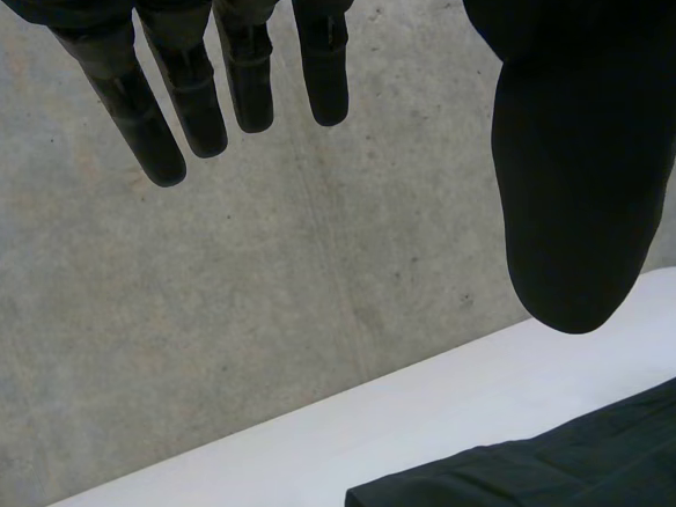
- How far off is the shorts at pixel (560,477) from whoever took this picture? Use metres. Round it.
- 0.35 meters
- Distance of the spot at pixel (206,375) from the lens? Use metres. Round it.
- 0.68 meters
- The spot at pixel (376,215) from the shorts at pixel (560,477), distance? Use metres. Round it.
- 0.47 meters
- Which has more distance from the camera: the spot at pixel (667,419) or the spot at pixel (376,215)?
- the spot at pixel (376,215)
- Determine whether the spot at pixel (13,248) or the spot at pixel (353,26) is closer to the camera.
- the spot at pixel (13,248)
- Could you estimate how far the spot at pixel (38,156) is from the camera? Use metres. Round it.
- 0.61 meters
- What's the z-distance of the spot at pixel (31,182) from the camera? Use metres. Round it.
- 0.61 meters
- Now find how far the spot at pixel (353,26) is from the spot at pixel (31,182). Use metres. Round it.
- 0.53 meters
